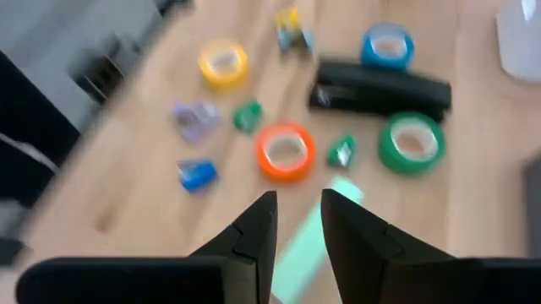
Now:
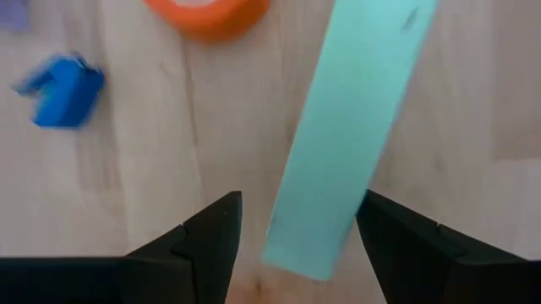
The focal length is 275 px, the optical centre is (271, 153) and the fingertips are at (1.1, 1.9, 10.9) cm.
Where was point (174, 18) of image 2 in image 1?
[264, 168]
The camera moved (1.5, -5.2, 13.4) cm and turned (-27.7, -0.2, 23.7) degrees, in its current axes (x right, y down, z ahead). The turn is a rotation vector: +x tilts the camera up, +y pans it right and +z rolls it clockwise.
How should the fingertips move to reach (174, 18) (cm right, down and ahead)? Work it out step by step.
Same point in image 1: (264, 168)
Lens distortion: small
Without the rotation = (264, 168) rotated by (27.7, 0.2, -23.7) degrees = (242, 33)
Parallax in x = 242 - 174 = 68 px
Pixels from centre = 242 - 271 = -29 px
Depth = (focal length · move right - pixels from centre · move ahead) / parallax = (275 · 1.5 - (-29) · 13.4) / 68 = (412.5 - (-388.6)) / 68 = 801.1 / 68 = 11.8 cm
Right of the camera = (x - centre x) · depth / focal length = (174 - 271) · 11.8 / 275 = -4.2 cm
Down from the camera = (y - centre y) · depth / focal length = (18 - 153) · 11.8 / 275 = -5.8 cm
Offset = (right, down, depth) - fingertips = (-4.2, -5.8, 11.8) - (1.1, 1.9, 10.9) = (-5.3, -7.7, 0.9) cm
Between the fingers? no
